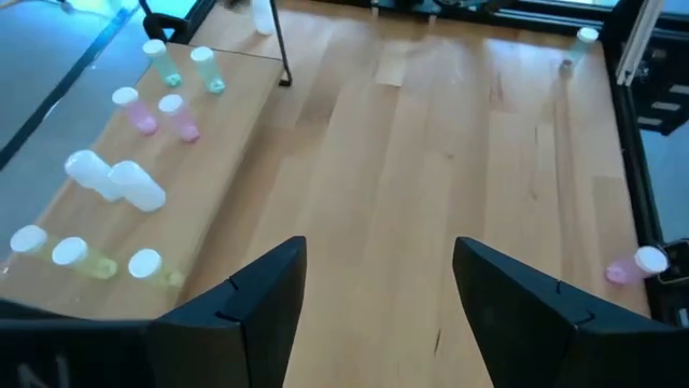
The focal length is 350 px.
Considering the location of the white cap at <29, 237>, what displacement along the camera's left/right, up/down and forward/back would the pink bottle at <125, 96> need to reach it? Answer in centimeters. left: 3.7, down: 15.7, back: 8.4
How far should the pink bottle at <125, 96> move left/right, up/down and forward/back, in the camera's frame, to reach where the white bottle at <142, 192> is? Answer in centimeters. right: 4.2, down: 11.4, back: 3.6
